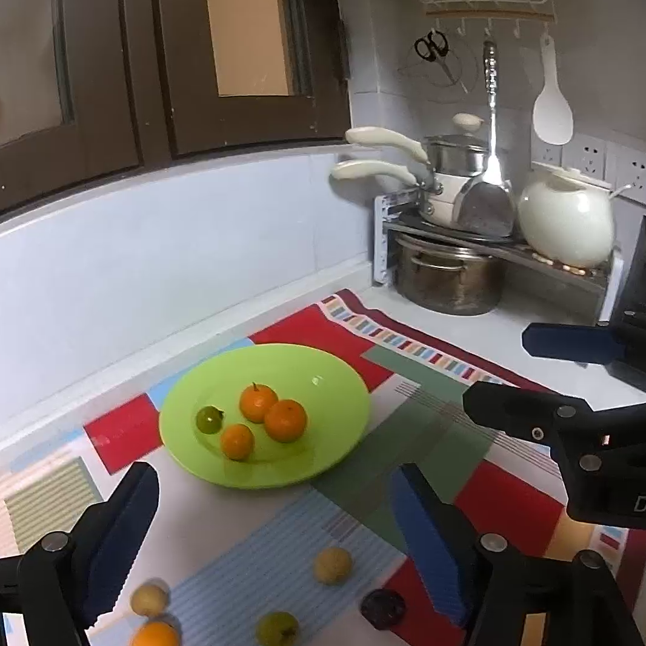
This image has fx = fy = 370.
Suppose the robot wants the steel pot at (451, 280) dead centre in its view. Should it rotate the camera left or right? Right.
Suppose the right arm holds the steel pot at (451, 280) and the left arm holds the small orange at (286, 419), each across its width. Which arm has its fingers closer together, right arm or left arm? Left arm.
